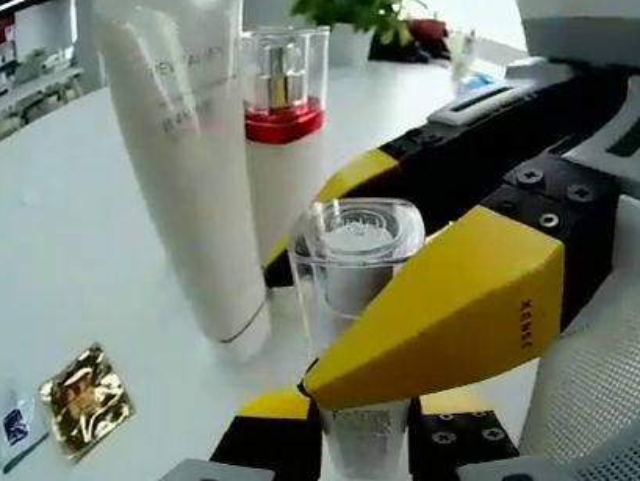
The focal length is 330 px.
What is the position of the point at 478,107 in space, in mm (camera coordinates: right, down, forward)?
(49, -43, 91)

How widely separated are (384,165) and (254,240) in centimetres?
8.2

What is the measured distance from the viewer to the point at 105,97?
0.69m

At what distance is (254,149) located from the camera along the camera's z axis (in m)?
0.13

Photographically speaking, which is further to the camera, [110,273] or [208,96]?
[110,273]

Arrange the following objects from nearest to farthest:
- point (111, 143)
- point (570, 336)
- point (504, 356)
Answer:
1. point (504, 356)
2. point (570, 336)
3. point (111, 143)

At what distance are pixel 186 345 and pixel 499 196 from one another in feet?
0.64

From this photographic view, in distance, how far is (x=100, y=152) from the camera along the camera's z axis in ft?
1.34

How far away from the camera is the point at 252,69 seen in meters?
0.12

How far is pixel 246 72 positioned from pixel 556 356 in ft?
0.81

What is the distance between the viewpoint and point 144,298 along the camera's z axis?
0.711 ft

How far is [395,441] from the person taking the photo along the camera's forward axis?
0.09 metres

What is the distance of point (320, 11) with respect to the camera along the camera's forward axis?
0.75m

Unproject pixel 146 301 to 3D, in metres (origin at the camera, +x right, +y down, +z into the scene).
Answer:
(-0.127, 0.043, 0.214)

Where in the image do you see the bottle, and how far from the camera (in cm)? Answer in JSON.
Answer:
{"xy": [360, 265], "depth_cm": 6.3}

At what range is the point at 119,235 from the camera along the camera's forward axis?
10.57 inches

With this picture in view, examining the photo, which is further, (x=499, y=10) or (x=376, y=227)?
(x=499, y=10)

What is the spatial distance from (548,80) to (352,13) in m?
0.84
